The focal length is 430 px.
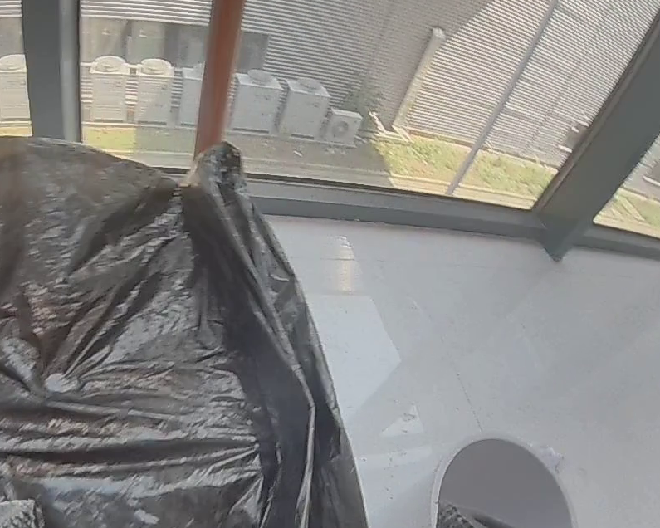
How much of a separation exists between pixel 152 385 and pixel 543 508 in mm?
546

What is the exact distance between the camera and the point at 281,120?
0.946 meters

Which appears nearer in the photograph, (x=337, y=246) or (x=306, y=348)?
(x=306, y=348)

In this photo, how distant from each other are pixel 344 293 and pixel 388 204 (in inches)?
13.03

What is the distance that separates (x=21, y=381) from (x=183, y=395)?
0.078m

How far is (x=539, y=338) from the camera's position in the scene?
1.152m

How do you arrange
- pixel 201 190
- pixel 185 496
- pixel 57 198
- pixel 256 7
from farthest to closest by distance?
pixel 256 7 → pixel 201 190 → pixel 57 198 → pixel 185 496

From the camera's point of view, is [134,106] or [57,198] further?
[134,106]

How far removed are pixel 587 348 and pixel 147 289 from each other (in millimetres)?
1332

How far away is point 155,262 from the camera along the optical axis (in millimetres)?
239

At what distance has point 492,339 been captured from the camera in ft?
3.527

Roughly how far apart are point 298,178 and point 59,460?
0.979 metres

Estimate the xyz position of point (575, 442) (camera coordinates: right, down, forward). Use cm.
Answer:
(59.2, 39.3, 93.2)

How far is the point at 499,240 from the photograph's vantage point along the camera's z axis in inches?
57.00

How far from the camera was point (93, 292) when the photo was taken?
201 millimetres

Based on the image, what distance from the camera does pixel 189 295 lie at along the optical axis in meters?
0.237

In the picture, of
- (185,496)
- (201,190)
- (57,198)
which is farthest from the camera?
(201,190)

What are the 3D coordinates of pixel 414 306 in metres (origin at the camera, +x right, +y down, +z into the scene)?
(0.203, 0.099, 1.046)

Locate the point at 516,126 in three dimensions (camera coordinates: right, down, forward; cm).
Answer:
(52.1, -37.5, 117.1)

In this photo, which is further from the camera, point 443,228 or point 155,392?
point 443,228

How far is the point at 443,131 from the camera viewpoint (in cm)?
111.3

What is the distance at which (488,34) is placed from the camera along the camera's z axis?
942 mm

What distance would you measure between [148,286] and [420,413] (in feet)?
2.344
